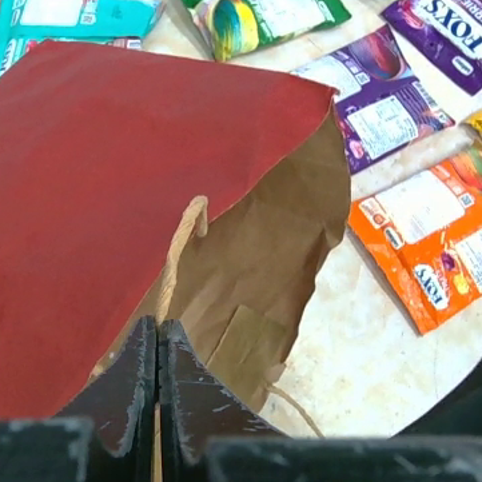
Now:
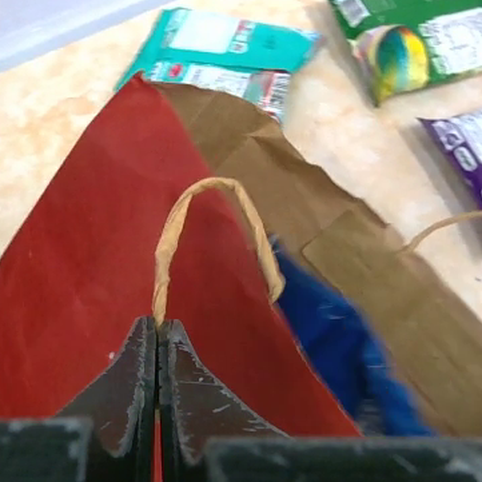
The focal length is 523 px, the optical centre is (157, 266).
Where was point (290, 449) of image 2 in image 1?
on the gripper
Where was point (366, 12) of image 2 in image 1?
out of view
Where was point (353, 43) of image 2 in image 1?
[192, 11]
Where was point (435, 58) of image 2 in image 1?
[263, 23]
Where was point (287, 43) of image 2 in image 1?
[132, 11]
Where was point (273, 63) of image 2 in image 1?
[123, 31]
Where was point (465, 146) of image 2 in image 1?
hidden
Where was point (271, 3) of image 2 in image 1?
out of view
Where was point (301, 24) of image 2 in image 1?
out of view
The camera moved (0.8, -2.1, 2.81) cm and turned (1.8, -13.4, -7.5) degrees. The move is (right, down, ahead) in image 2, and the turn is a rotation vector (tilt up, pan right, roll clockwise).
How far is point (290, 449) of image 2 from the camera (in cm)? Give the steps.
In image 1: it moves with the camera, so can't triangulate
Estimated depth ≈ 3.3 cm
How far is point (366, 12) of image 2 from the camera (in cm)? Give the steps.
In image 1: out of view, so can't triangulate
Estimated depth ≈ 48.5 cm
